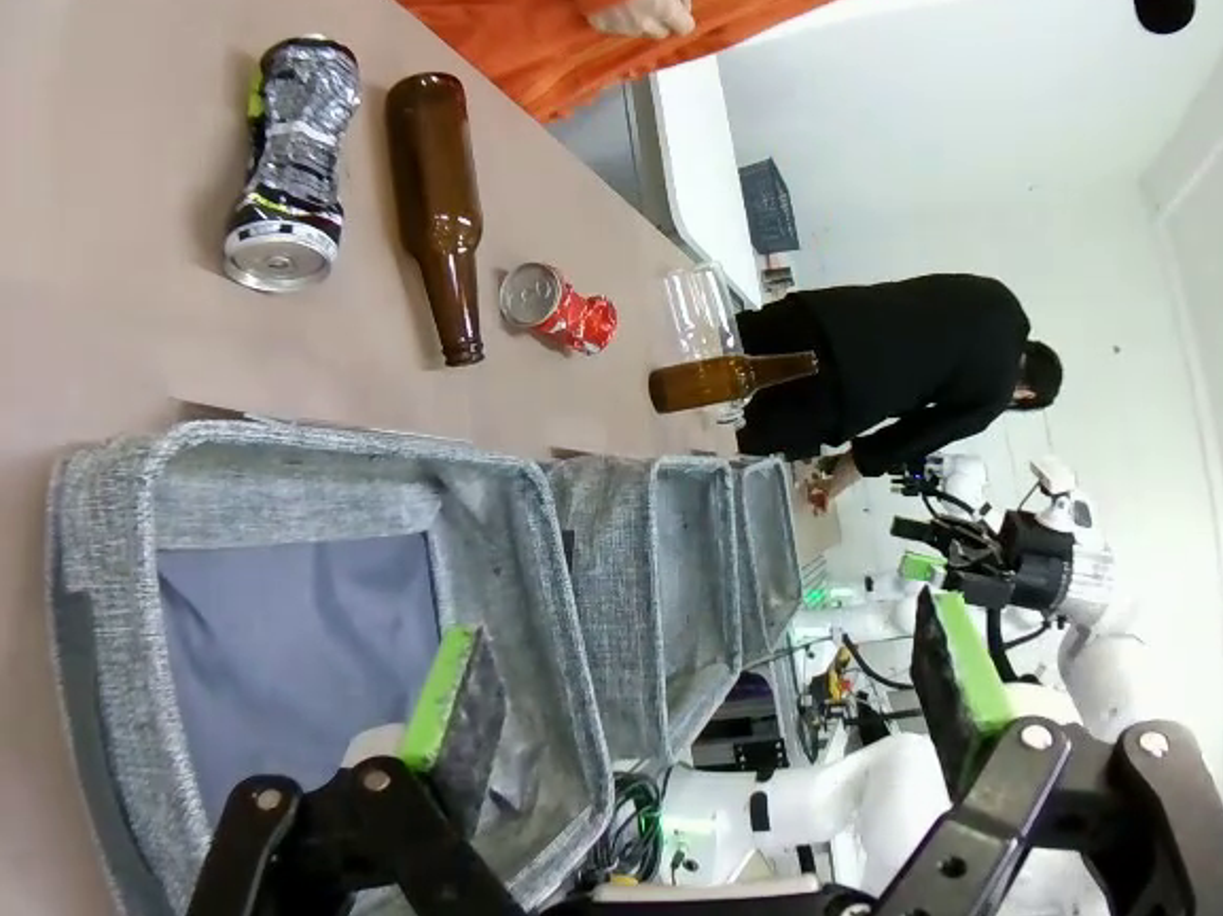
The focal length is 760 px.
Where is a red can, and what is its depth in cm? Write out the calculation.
Pixel: (560, 308)
Edges: (544, 341), (569, 281)
Size in pixels = √((569 − 544)² + (341 − 281)²) = 65 px
Physical size ≈ 5.5 cm
Depth = focal length × physical size ÷ size in pixels = 760 × 5.5 ÷ 65 = 64.3 cm
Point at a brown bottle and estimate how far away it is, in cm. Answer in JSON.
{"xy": [433, 166], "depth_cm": 45.0}
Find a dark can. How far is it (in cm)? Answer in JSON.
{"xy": [291, 166], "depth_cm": 31.6}
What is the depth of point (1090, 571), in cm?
65.4
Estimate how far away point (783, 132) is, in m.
2.961
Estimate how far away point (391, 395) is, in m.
0.434
